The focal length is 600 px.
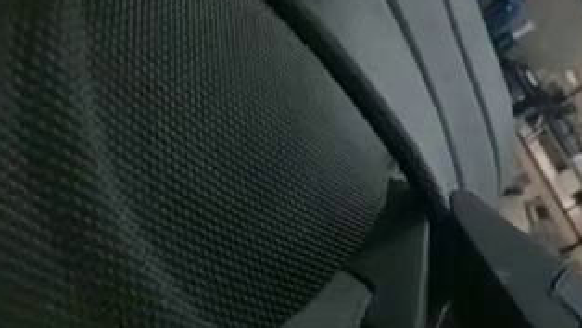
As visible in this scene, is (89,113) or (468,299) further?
(89,113)

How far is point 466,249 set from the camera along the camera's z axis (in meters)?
0.082

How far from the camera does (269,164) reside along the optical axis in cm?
12.0

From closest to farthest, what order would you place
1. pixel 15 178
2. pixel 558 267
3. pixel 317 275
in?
pixel 558 267 < pixel 15 178 < pixel 317 275

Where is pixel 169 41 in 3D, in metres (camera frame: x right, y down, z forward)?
(-0.021, -0.022, 0.112)

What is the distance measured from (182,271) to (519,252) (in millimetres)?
58

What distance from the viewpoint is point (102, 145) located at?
0.104 meters

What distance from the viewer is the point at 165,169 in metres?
0.109

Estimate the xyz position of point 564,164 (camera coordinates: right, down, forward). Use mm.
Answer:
(1427, 6, 2995)

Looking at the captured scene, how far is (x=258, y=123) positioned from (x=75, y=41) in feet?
0.114

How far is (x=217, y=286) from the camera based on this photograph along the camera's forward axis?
0.112 metres

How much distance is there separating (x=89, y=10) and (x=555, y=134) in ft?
10.661

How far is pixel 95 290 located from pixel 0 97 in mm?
32

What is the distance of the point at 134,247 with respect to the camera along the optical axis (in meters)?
0.105

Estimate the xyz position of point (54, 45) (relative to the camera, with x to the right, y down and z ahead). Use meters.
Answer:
(-0.037, -0.019, 0.102)

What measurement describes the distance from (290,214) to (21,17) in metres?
0.057

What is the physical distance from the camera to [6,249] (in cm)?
9.7

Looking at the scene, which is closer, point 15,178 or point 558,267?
point 558,267

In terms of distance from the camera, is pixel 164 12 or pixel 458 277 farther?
pixel 164 12

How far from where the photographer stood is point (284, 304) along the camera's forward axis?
0.390ft

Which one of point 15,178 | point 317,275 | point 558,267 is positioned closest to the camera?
point 558,267

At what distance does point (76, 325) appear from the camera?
0.330 feet
